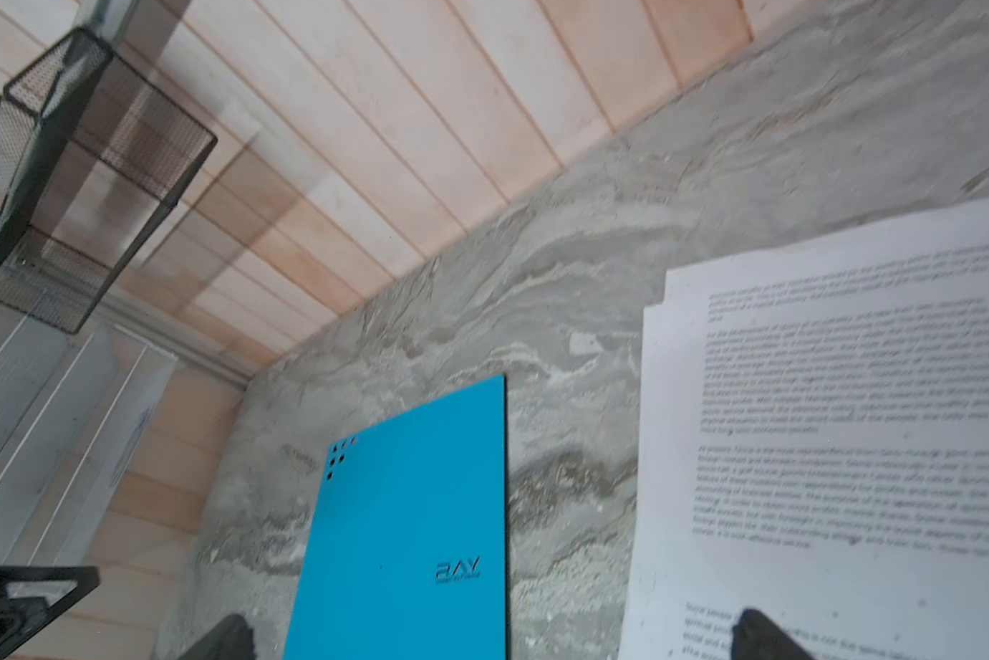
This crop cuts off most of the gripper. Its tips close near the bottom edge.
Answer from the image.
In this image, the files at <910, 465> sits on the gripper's right.
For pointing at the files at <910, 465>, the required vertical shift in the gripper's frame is down.
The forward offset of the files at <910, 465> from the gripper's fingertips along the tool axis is 0.111 meters.
